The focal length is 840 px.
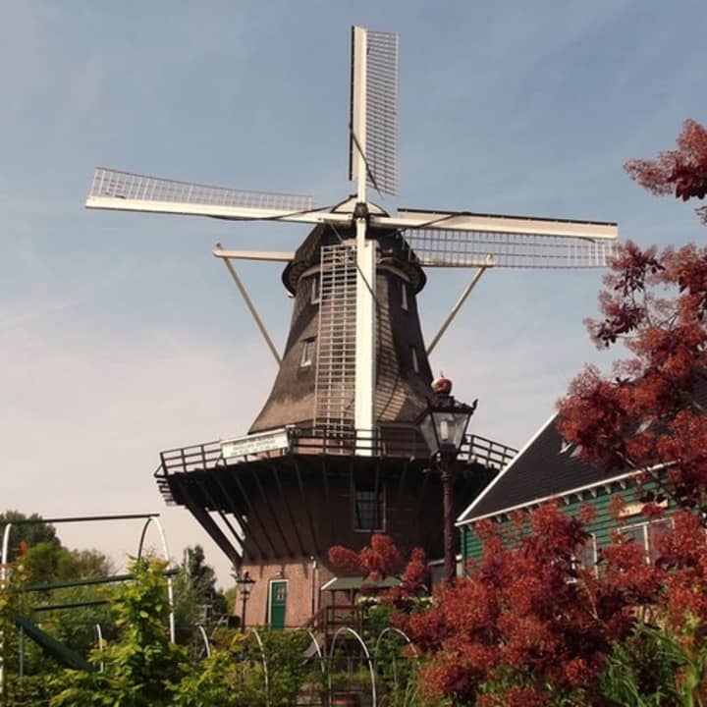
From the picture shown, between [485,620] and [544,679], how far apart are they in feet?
2.04

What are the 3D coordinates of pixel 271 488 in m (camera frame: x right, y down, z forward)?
(-2.48, 4.09, 25.52)

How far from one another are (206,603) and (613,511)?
33.8 metres

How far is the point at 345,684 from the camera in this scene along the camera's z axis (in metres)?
15.6

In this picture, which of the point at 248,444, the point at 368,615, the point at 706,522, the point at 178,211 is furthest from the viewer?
the point at 178,211

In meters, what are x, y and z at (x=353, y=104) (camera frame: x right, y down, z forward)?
(-0.02, -9.06, 30.69)

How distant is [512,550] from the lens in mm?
6797

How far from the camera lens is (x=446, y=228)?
29562 mm

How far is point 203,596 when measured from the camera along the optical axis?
3669cm

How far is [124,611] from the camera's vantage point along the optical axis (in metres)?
6.61

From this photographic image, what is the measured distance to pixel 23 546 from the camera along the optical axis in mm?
7117

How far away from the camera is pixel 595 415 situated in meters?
5.84

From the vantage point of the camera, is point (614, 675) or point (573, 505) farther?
point (573, 505)

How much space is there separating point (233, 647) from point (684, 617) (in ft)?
12.8

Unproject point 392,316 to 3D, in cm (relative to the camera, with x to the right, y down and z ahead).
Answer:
(131, -124, 2847)

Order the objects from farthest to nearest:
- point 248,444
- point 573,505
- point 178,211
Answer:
point 178,211, point 248,444, point 573,505

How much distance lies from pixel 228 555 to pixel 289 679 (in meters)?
13.6

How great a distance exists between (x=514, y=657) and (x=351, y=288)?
22808 millimetres

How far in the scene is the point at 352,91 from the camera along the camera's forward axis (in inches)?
1214

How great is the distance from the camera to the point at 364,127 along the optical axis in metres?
31.0

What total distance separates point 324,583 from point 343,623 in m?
2.21

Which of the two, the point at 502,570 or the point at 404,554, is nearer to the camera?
the point at 502,570
